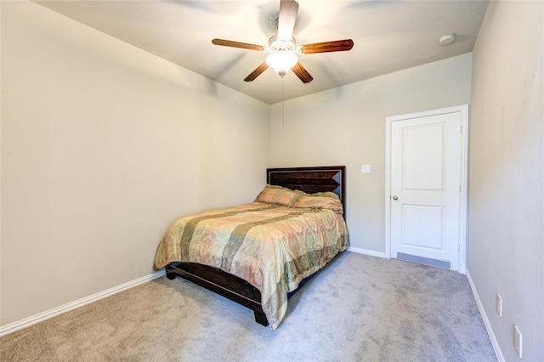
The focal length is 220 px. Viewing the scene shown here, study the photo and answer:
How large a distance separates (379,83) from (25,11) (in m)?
3.73

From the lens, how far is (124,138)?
7.66 ft

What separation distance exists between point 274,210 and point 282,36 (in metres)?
2.09

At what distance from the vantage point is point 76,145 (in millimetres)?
2018

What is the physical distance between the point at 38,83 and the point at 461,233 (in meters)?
4.47

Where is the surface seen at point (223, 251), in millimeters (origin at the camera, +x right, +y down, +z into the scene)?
(-449, 645, 2039)

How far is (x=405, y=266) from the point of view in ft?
9.29

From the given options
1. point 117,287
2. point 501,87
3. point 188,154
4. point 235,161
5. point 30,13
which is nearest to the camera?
point 501,87

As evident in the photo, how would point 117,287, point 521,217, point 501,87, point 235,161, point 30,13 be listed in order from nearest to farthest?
point 521,217 < point 501,87 < point 30,13 < point 117,287 < point 235,161

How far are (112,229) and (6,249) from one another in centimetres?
70

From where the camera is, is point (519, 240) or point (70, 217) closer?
point (519, 240)

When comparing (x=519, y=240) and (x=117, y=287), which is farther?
(x=117, y=287)

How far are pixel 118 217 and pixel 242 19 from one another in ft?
7.47

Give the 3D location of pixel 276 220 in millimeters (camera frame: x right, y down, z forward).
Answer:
(51, 427, 2396)

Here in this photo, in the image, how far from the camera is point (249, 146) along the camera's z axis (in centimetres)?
391

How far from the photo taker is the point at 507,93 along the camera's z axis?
134cm

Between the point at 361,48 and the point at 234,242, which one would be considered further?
the point at 361,48

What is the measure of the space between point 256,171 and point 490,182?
10.0 ft

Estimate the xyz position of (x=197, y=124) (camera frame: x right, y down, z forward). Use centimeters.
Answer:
(-102, -78, 305)

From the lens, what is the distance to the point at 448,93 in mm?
2676

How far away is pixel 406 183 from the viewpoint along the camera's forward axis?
2.97 m

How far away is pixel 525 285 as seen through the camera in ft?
3.41

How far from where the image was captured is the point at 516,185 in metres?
1.17
